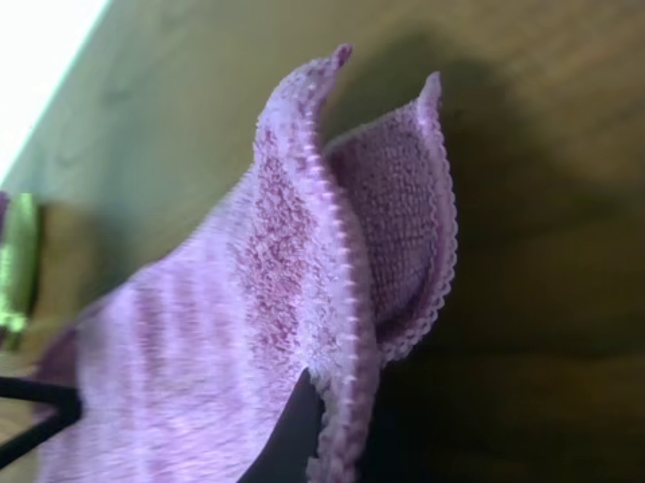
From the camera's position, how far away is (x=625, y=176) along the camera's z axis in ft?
0.260

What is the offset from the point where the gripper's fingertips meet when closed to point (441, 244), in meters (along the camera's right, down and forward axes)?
(0.025, -0.034, 0.002)

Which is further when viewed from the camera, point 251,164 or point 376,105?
point 251,164

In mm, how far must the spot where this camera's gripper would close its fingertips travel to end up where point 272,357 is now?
45

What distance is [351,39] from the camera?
13.8cm

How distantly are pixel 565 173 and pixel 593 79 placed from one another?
2.0 centimetres

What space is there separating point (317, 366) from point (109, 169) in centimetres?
25.9

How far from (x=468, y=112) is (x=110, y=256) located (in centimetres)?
22.8

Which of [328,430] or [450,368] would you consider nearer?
[328,430]

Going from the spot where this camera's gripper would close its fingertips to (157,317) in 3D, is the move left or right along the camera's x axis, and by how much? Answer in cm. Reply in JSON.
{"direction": "left", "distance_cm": 7.4}

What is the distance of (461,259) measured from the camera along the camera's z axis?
100 mm

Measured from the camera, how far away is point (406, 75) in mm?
120

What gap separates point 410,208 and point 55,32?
44.8 centimetres

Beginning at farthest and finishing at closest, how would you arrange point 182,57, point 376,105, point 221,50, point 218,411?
1. point 182,57
2. point 221,50
3. point 218,411
4. point 376,105

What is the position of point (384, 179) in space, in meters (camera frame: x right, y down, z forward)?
(0.016, -0.015, 0.108)

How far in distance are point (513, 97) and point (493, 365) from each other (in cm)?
6.0

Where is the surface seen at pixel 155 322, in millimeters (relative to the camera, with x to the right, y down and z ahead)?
(-74, 36, 193)

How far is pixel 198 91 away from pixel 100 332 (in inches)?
5.24

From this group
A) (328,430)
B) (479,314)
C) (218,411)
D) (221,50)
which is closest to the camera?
(328,430)

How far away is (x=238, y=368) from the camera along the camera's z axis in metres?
0.150

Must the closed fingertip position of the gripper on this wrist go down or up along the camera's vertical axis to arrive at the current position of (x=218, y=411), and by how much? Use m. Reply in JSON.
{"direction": "down", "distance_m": 0.026}

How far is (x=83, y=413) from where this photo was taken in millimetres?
227

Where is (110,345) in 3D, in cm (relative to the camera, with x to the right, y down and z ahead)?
(-10.5, 5.2, 21.8)

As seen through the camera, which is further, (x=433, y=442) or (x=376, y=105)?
(x=376, y=105)

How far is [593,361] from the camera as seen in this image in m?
0.079

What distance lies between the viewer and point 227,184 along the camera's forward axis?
0.178 metres

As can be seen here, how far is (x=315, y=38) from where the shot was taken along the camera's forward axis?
0.152m
